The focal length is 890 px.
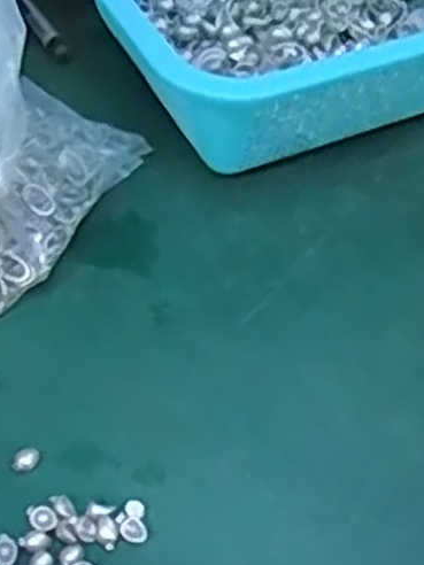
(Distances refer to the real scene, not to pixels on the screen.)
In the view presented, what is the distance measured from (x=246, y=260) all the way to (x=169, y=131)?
8.7 centimetres

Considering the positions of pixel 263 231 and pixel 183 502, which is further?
pixel 263 231

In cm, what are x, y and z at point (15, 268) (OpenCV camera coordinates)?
(-7.6, -0.5, 35.3)

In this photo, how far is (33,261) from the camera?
0.361m

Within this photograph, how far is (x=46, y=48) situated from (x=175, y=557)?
0.270 meters

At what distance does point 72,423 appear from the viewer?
326 mm

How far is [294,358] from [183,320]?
47 millimetres

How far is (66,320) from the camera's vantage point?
1.171 feet

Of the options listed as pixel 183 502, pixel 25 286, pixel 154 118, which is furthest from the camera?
pixel 154 118

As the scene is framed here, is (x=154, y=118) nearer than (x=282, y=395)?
No

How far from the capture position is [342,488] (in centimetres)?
31.3

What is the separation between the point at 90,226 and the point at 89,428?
0.098 m

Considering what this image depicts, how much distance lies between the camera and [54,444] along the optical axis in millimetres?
320

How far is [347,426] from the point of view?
329mm

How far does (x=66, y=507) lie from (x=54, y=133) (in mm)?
171

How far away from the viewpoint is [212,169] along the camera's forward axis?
0.405 m

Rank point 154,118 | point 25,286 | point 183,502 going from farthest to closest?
point 154,118 → point 25,286 → point 183,502

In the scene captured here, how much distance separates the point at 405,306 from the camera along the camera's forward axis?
14.42 inches

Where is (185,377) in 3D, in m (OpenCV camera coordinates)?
(-0.010, 0.036, 0.339)

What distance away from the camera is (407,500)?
12.21 inches

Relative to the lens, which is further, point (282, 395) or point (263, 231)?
point (263, 231)

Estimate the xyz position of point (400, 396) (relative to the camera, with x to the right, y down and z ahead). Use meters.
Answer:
(0.072, 0.044, 0.338)

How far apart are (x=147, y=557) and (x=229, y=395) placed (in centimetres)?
6.9
